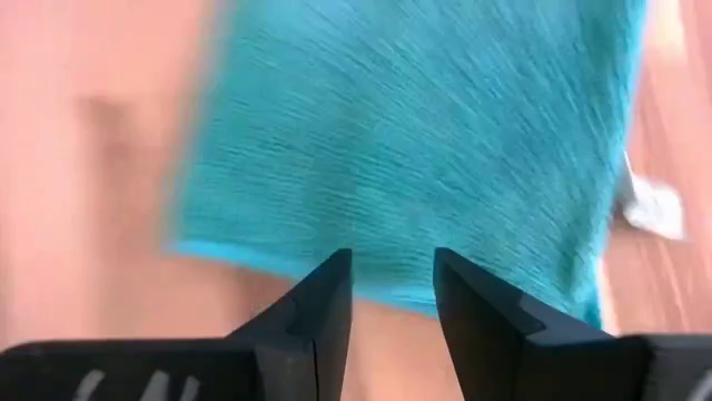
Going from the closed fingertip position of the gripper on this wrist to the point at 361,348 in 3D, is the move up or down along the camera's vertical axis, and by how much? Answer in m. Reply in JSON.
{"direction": "down", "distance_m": 0.032}

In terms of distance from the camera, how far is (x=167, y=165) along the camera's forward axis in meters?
0.13

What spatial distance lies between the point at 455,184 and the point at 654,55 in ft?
0.29

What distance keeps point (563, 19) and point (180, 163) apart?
14.8 cm

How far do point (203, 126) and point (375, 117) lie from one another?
0.06m

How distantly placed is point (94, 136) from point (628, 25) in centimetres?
19.8

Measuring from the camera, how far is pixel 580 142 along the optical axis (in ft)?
0.41

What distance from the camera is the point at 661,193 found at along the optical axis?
0.13 meters

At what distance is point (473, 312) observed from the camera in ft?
0.25

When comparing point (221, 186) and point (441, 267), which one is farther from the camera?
point (221, 186)

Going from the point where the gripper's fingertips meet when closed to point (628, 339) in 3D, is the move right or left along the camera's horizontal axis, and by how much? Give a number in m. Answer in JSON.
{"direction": "right", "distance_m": 0.018}

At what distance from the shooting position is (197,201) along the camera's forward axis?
0.13 metres

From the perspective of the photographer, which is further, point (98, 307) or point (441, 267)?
point (98, 307)

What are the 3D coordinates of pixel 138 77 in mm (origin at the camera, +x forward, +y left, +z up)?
(136, 83, 47)

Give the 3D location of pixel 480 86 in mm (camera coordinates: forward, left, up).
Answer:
(129, -44, 41)

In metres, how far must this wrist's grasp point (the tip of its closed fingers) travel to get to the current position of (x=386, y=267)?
0.02

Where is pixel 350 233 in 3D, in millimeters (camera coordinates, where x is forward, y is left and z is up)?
(126, 2, -11)

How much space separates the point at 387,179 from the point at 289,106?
4.5cm

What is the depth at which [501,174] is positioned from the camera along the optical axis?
0.13m

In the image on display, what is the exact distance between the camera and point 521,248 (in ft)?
0.40

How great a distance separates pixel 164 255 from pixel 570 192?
0.476 ft

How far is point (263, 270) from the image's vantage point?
128mm

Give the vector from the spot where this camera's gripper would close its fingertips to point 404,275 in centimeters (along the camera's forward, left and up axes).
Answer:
(1.5, -0.5, -0.7)

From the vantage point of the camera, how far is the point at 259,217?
0.13m

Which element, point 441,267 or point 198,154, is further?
point 198,154
